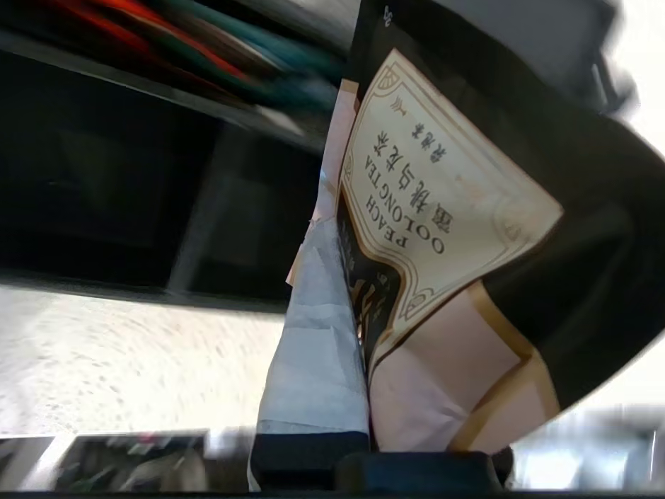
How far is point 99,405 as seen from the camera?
10.20 inches

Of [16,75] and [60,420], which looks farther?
[60,420]

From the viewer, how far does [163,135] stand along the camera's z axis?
22.0 centimetres

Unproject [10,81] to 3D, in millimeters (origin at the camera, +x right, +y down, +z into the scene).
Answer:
(-142, -74, 197)

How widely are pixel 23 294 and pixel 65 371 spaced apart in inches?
1.98

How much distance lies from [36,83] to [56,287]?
9.6 cm

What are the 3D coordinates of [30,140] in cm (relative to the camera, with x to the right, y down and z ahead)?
(-13.1, -4.7, 19.5)

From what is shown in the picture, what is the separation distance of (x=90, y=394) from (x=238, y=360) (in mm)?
88

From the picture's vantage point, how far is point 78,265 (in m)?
0.22

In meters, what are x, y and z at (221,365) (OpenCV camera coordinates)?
(-0.071, 0.075, 0.291)

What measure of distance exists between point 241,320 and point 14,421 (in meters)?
0.13

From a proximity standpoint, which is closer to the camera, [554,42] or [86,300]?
[86,300]

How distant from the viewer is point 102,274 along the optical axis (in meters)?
0.23

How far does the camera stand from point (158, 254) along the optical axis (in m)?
0.24

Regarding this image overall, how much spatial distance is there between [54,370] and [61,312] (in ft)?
0.12

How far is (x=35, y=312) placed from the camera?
226 millimetres

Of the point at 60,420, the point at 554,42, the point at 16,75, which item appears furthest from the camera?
the point at 554,42

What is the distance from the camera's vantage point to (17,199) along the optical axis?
0.20 metres

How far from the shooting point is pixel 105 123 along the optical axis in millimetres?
204

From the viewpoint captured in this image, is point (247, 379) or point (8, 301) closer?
point (8, 301)

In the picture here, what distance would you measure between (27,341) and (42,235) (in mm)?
61

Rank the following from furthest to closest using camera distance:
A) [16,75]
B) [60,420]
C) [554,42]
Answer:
[554,42] → [60,420] → [16,75]

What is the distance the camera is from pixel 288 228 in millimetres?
271
